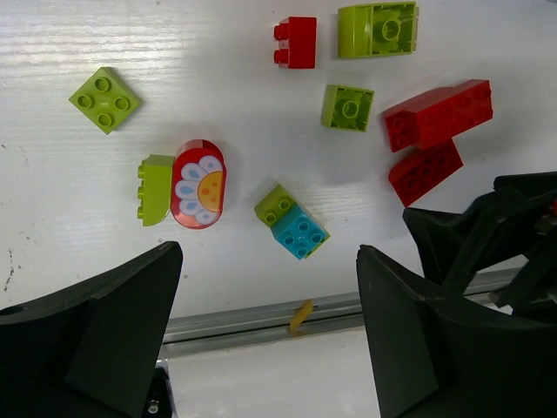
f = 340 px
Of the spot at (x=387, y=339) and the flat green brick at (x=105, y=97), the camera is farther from the flat green brick at (x=105, y=97).
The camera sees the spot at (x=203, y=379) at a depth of 0.357m.
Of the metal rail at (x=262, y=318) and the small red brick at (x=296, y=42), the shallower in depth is the small red brick.
